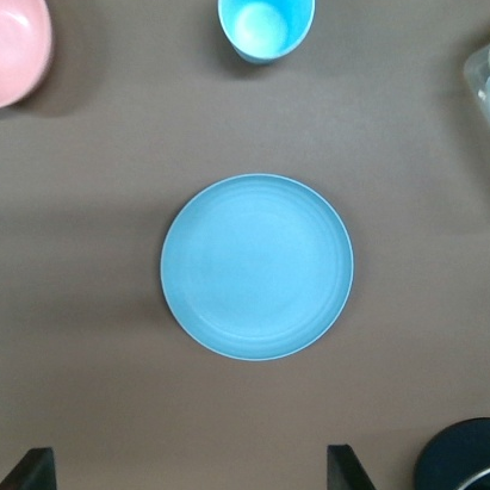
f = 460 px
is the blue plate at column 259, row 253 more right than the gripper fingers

Yes

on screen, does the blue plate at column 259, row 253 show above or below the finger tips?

Above

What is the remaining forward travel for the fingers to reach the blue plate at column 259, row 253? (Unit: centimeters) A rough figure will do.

34 cm

